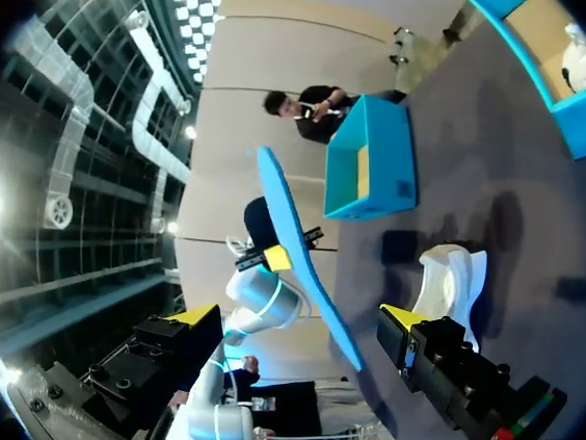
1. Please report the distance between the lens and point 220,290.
1.868 metres
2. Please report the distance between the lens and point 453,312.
0.232 metres
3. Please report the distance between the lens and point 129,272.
4.502 metres
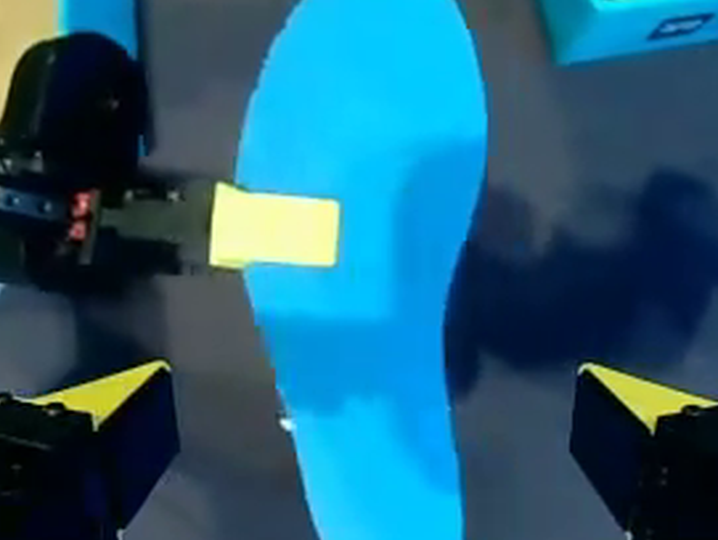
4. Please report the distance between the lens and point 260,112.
0.197 metres
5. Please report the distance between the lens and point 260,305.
0.194 metres
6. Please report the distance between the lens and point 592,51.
0.430 metres
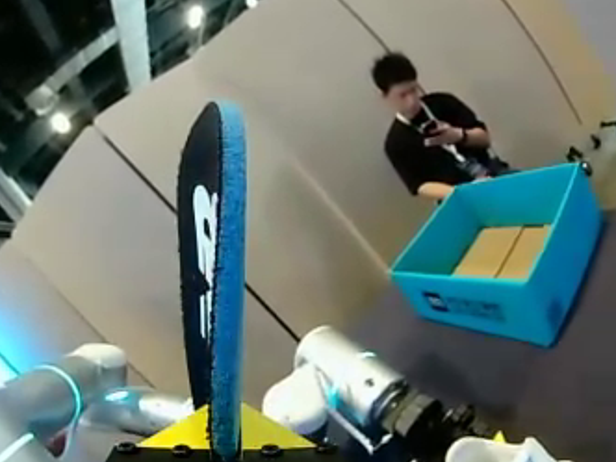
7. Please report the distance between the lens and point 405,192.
2.096 metres
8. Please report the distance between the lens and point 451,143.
1.606 metres
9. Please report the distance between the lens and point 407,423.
0.437 metres
